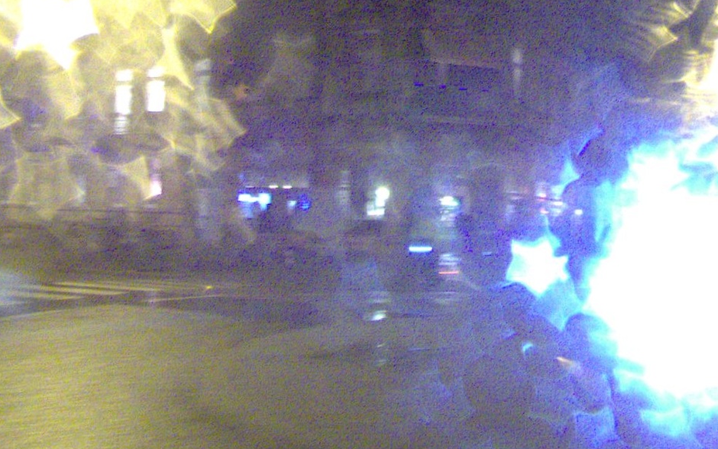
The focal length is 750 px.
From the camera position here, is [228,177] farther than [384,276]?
Yes

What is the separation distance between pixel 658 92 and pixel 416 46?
2484 cm

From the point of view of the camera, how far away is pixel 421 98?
76.3 ft

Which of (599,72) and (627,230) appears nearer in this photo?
(627,230)

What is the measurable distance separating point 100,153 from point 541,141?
18315 millimetres

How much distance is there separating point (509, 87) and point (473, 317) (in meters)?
17.5

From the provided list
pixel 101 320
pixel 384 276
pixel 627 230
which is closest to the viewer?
pixel 101 320

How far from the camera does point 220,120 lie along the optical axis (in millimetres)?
28635

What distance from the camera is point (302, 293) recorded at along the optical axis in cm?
1394

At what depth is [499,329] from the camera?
8.54 metres

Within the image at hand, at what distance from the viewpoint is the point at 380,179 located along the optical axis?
80.3ft

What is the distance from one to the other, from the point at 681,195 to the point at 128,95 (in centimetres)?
3996

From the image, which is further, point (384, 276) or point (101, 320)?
point (384, 276)

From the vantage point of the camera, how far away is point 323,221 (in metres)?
25.8

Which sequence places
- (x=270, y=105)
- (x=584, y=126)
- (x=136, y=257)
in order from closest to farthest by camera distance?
(x=136, y=257) → (x=270, y=105) → (x=584, y=126)

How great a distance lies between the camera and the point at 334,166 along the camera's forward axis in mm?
25621

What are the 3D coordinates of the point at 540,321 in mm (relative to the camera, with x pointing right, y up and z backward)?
(2328, -1196, -9495)

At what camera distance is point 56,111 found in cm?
3415

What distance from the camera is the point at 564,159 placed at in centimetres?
3104

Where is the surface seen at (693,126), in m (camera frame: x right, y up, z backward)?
(25.41, 7.14, -55.37)

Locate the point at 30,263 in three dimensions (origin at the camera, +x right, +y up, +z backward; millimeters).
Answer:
(-9338, -1079, -22146)

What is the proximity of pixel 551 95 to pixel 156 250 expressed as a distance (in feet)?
55.4

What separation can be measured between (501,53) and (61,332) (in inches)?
749
